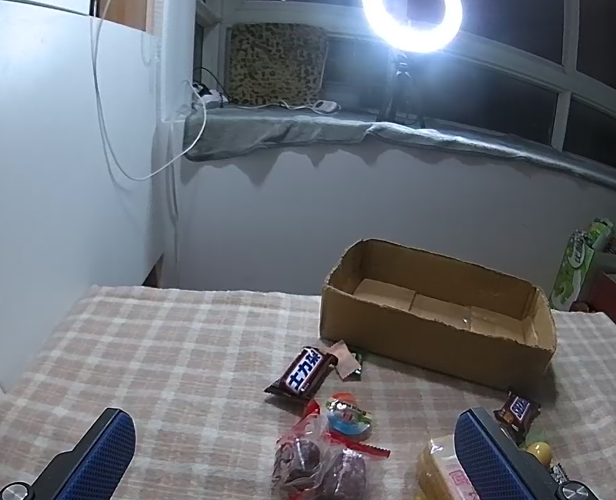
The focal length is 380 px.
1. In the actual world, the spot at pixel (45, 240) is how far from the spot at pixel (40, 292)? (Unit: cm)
It's about 6.3cm.
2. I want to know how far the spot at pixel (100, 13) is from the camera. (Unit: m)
Depth: 0.626m.
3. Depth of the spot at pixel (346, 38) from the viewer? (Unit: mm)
It's about 1347mm away.
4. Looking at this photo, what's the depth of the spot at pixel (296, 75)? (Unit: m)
1.375m.
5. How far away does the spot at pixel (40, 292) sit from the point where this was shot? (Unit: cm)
Looks like 37.3cm.
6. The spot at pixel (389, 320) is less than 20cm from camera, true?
no
